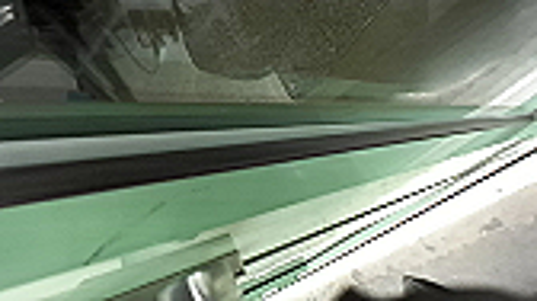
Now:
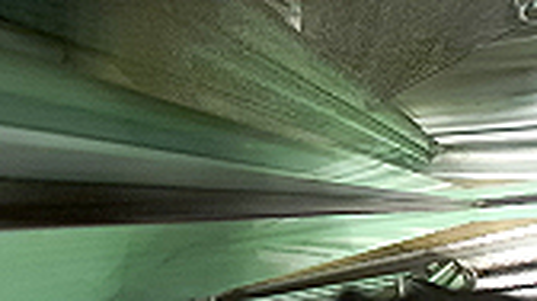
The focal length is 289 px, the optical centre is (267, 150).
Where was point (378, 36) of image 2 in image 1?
out of view
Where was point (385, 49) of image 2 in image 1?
out of view
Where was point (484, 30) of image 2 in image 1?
out of view
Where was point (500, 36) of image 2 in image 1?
out of view
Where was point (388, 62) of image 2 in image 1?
out of view
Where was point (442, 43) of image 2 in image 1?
out of view
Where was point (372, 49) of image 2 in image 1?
out of view
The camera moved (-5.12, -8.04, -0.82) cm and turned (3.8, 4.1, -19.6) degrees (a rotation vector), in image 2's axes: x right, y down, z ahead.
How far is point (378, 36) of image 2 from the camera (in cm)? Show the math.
Same point in image 1: out of view, so can't triangulate
Depth by eye ≈ 94.3 cm
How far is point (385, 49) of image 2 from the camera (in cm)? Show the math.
Same point in image 1: out of view, so can't triangulate
Depth by eye ≈ 94.7 cm
